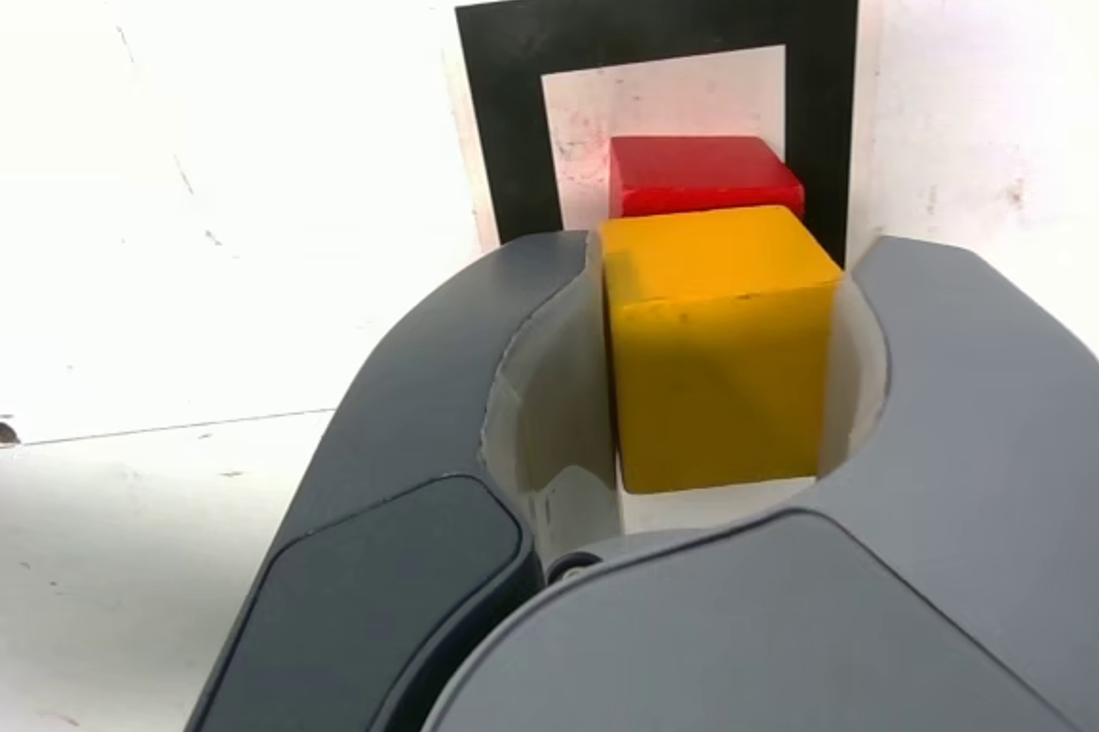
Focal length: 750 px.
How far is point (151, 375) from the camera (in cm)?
22.1
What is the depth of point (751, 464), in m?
0.13
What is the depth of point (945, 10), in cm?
18.3
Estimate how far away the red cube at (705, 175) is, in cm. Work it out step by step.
Physical size ≈ 4.2 cm
Edges: (611, 175), (793, 175)
Size in the image = 793 - 611 = 182 px
Distance from the camera = focal length × physical size / size in the image = 750 × 4.2 / 182 = 17.3 cm
